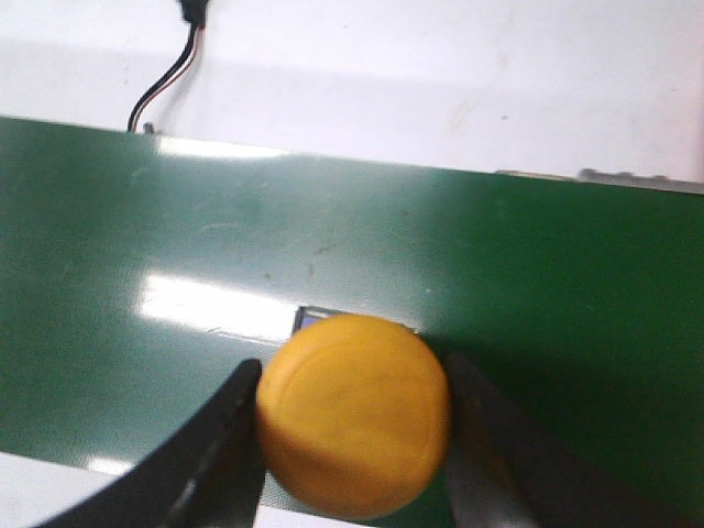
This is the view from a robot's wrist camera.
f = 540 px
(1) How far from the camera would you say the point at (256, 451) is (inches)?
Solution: approximately 3.8 in
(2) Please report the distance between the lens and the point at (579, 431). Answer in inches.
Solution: approximately 8.3 in
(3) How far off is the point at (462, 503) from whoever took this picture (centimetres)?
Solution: approximately 9.6 cm
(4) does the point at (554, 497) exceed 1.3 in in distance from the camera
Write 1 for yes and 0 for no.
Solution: 1
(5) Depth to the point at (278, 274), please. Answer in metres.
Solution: approximately 0.235 m
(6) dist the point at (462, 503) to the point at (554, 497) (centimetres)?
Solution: approximately 3.5 cm
